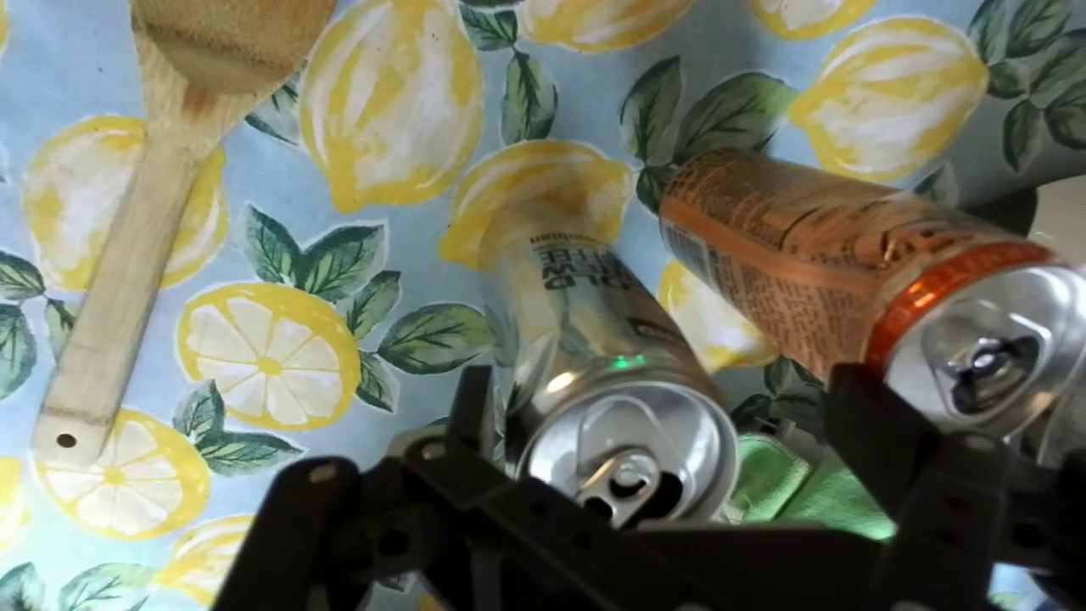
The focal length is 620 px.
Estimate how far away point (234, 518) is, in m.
0.32
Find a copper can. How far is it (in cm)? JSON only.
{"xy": [880, 281], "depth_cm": 14.7}
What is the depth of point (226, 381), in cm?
28.5
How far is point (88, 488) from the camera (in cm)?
29.8
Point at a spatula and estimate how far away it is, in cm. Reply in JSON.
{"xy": [221, 47], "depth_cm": 22.0}
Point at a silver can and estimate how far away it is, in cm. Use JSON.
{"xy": [620, 431], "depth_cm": 14.3}
